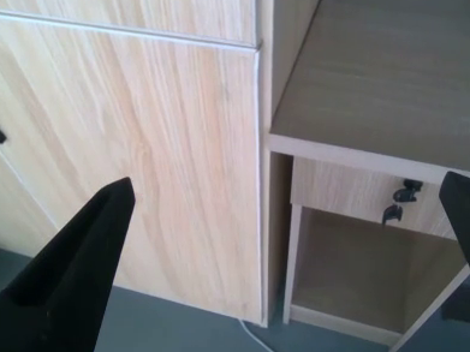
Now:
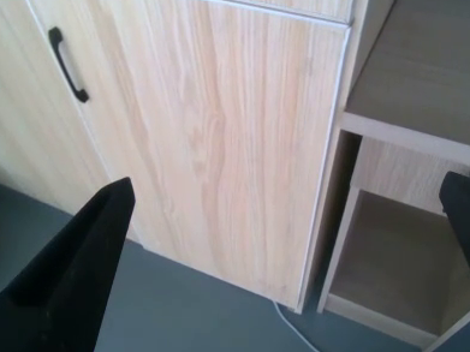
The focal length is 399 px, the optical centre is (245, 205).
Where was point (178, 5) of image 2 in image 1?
[78, 38]
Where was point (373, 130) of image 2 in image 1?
[302, 149]
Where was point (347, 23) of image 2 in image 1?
[255, 47]
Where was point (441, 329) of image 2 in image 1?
[405, 327]
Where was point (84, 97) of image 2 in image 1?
[1, 138]
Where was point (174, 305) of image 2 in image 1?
[137, 335]
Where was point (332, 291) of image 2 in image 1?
[294, 302]
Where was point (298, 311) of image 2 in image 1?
[264, 325]
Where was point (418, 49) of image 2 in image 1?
[341, 59]
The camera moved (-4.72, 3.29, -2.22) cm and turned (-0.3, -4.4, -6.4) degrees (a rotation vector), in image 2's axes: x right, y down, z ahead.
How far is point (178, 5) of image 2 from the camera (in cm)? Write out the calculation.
In image 1: (78, 38)
Lens distortion: small
With the camera's turn undone = (78, 38) rotated by (0.3, 4.4, 6.4) degrees = (132, 25)
Disparity in x = 132 − 178 = -46 px
Pixels from centre = 132 − 245 = -113 px
Depth = (focal length × move right − pixels from centre × move ahead) / disparity = (399 × (-4.72) − (-113) × (-2.22)) / (-46) = (-1883.28 − 250.86) / (-46) = -2134.14 / (-46) = 46.4 cm
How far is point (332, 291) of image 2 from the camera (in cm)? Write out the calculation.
In image 1: (294, 302)
Lens distortion: small
With the camera's turn undone = (294, 302) rotated by (0.3, 4.4, 6.4) degrees = (314, 308)
Disparity in x = 314 − 332 = -18 px
Pixels from centre = 314 − 245 = 69 px
Depth = (focal length × move right − pixels from centre × move ahead) / disparity = (399 × (-4.72) − 69 × (-2.22)) / (-18) = (-1883.28 − (-153.18)) / (-18) = -1730.1 / (-18) = 96.1 cm
